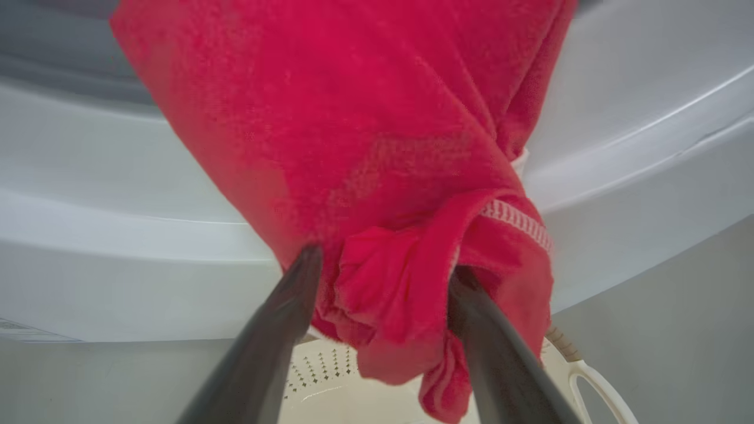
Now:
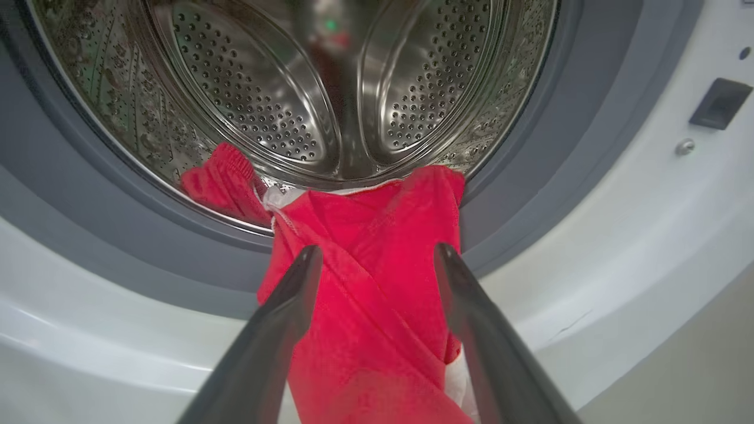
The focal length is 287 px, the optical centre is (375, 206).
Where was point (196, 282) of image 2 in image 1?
out of view
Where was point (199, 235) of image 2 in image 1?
out of view
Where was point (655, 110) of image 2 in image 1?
out of view
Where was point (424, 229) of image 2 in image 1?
out of view
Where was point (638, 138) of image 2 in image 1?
out of view
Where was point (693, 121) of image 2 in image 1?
out of view
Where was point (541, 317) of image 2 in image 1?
[625, 136]
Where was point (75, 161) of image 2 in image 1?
out of view
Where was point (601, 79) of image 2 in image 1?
out of view
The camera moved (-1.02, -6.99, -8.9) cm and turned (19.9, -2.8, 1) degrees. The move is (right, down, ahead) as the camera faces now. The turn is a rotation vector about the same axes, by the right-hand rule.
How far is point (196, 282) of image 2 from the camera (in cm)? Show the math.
Same point in image 1: out of view, so can't triangulate
Estimated depth ≈ 18.1 cm
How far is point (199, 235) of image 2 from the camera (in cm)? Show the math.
Same point in image 1: out of view, so can't triangulate
Estimated depth ≈ 20.9 cm
